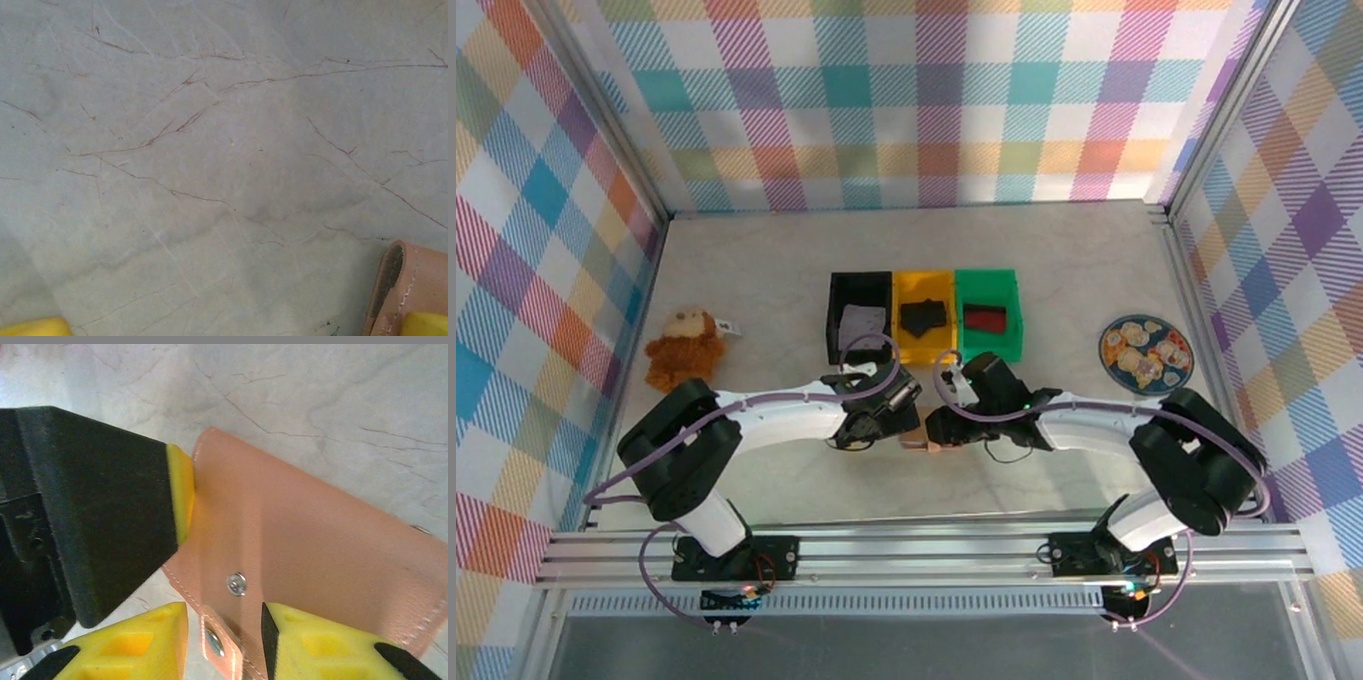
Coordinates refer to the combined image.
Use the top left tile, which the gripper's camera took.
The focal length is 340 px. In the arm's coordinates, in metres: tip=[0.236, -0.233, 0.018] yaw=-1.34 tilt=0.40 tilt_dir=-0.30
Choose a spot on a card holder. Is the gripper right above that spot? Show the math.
Card holder: pixel (438, 285)
Going straight down, the gripper lands at: (228, 322)
Gap right in the picture ≈ 0.056 m
Gap up in the picture ≈ 0.012 m
Picture right, in the arm's axes = (cos(yaw), sin(yaw)) = (cos(-1.34), sin(-1.34)) = (0.229, -0.973)
Picture up, in the arm's axes = (-sin(yaw), cos(yaw)) = (0.973, 0.229)
Move = gap right × picture right + gap up × picture up = 0.056 × (0.229, -0.973) + 0.012 × (0.973, 0.229) = (0.025, -0.052) m
New position = tip + move = (0.236, -0.233) + (0.025, -0.052) = (0.261, -0.285) m
Length of the move = √(0.025² + (-0.052)²) = 0.058 m
Lined up (within 0.02 m)? 0.058 ≥ 0.02, so no
